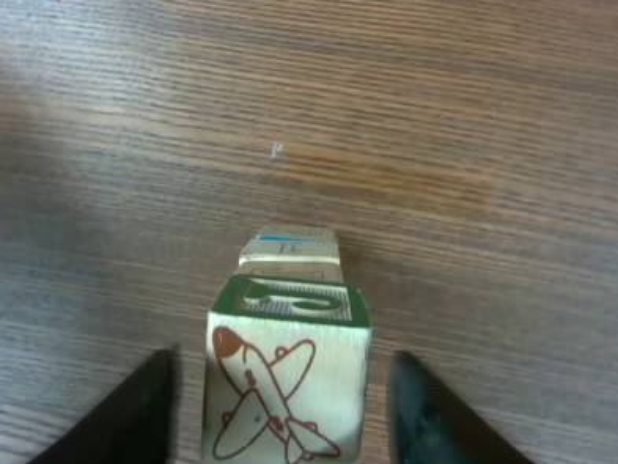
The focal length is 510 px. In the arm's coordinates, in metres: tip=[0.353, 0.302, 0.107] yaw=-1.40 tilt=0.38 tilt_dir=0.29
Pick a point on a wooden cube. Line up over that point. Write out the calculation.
Wooden cube: at (291, 332)
Where the gripper would land: (283, 374)
Error right in the image: about 0.002 m
Error up in the image: about 0.009 m
Image right, in the arm's axes = (cos(yaw), sin(yaw)) = (cos(-1.40), sin(-1.40)) = (0.170, -0.985)
Image up, in the arm's axes = (-sin(yaw), cos(yaw)) = (0.985, 0.170)
Move = error right * image right + error up * image up = 0.002 * (0.170, -0.985) + 0.009 * (0.985, 0.170) = (0.009, 0.000) m
Target = tip + move = (0.353, 0.302) + (0.009, 0.000) = (0.362, 0.302) m
Length of the move = sqrt(0.009^2 + 0.000^2) = 0.009 m
Lined up already (within 0.02 m)? 0.009 < 0.02, so yes
